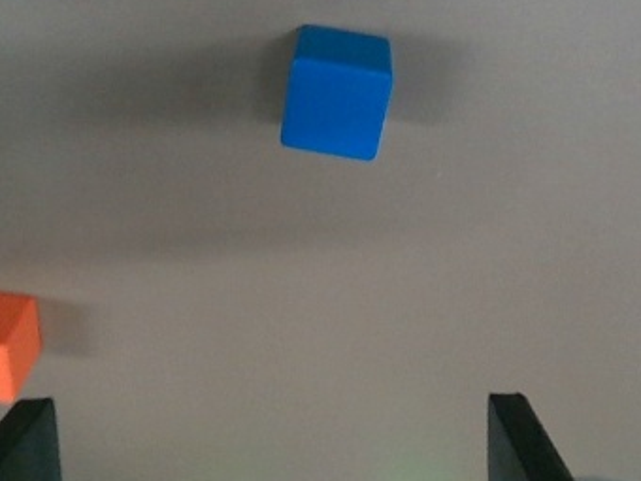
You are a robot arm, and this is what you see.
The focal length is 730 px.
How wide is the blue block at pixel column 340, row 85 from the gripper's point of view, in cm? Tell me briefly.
The blue block at pixel column 340, row 85 has a width of 4.8 cm.
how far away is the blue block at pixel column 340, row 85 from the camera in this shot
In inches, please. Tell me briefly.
The blue block at pixel column 340, row 85 is at a depth of 14.0 in.
